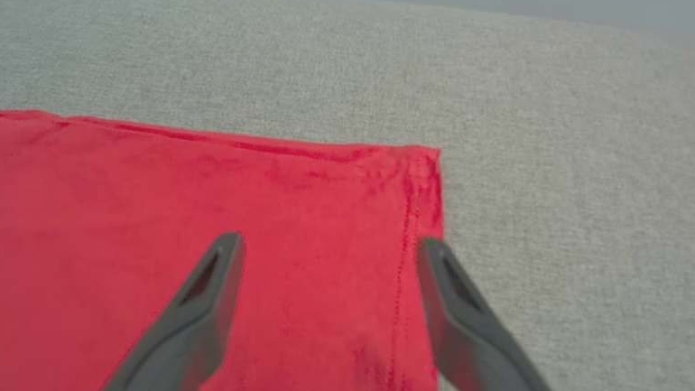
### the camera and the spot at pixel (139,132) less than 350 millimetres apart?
yes

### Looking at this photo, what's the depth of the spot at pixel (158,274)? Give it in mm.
The camera is 174 millimetres from the spot at pixel (158,274).

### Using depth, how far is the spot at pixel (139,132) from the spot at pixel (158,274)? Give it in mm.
It's about 85 millimetres.

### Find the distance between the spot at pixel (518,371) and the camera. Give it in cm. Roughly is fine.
7 centimetres from the camera.

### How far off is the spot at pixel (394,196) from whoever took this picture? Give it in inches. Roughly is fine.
Looks like 8 inches.

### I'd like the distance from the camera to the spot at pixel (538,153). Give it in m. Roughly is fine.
0.23 metres or so.

